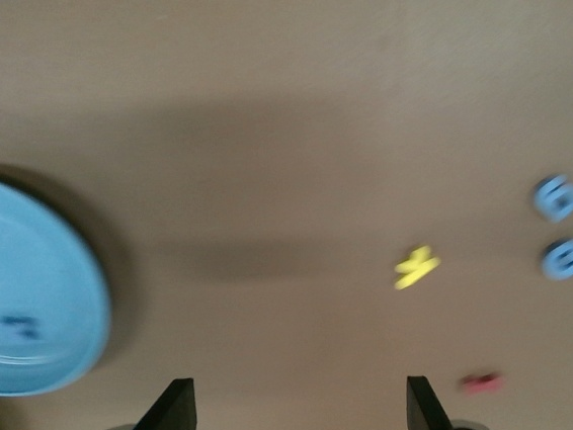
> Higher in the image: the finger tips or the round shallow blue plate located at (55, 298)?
The round shallow blue plate located at (55, 298).
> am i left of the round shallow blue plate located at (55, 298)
Nope.
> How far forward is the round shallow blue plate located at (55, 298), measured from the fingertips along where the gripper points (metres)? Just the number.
0.17
